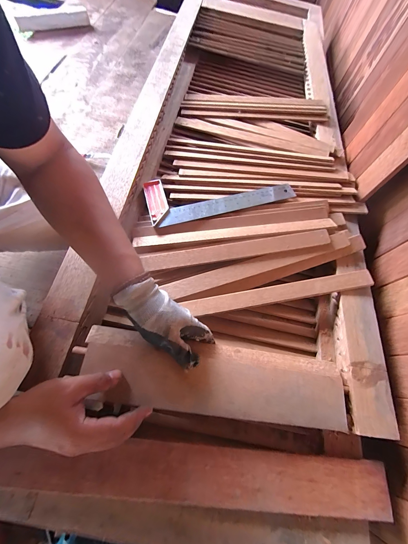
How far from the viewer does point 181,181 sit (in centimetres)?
52.8

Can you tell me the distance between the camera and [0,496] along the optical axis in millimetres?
288

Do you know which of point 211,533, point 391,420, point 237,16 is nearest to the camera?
point 211,533

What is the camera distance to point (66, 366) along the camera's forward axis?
0.329 metres

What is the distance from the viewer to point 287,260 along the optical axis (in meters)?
0.435

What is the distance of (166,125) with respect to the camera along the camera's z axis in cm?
59.6

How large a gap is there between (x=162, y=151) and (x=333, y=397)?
0.599 meters

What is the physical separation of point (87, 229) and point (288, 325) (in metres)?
0.374

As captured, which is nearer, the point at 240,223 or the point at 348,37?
the point at 240,223

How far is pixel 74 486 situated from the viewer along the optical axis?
29.3 cm

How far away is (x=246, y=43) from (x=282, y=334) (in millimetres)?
944

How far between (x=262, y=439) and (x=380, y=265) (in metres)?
0.409

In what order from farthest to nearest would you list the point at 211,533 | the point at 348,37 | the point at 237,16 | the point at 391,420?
the point at 348,37 → the point at 237,16 → the point at 391,420 → the point at 211,533

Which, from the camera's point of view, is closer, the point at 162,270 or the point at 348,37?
the point at 162,270

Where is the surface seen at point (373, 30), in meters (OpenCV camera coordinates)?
(0.529, -0.756, 0.728)

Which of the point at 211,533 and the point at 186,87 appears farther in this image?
the point at 186,87

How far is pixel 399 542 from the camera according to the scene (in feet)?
1.136

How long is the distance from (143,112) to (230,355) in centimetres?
56.8

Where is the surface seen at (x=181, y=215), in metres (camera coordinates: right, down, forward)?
(-0.046, -0.112, 0.464)

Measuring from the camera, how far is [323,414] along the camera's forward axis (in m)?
0.337

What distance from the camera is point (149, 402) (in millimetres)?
308

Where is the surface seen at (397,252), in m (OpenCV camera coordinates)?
(0.368, -0.037, 0.454)

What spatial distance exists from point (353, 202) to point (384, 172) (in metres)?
0.072
